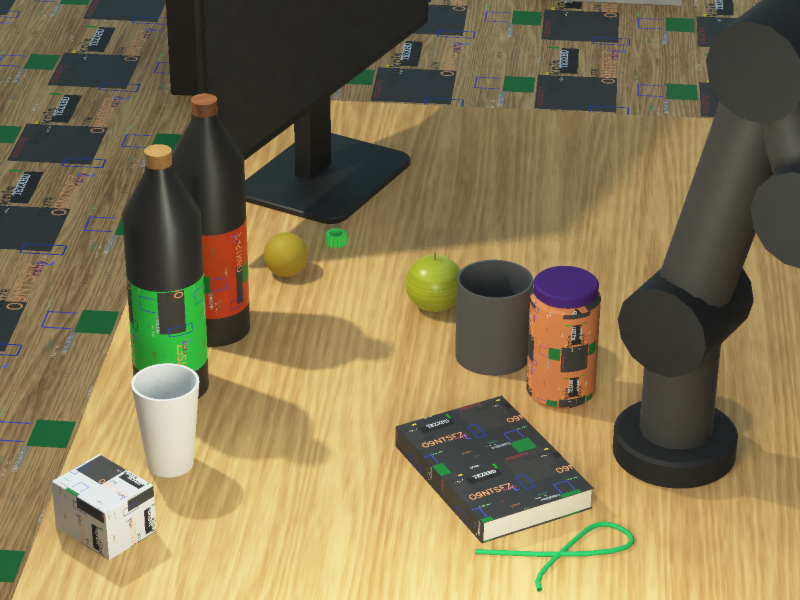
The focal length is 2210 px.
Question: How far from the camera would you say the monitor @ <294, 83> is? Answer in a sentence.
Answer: The camera is 2.88m from the monitor @ <294, 83>.

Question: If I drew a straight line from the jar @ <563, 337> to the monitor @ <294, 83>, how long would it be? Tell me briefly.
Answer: Somewhere around 0.60m.

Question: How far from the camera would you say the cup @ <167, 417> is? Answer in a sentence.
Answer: I'd estimate 2.39m.

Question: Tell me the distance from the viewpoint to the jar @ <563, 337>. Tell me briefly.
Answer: Roughly 2.50m.

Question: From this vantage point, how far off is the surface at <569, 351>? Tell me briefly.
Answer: 2.51m or so.

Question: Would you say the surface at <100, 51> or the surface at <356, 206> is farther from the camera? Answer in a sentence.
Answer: The surface at <100, 51> is the farther one.

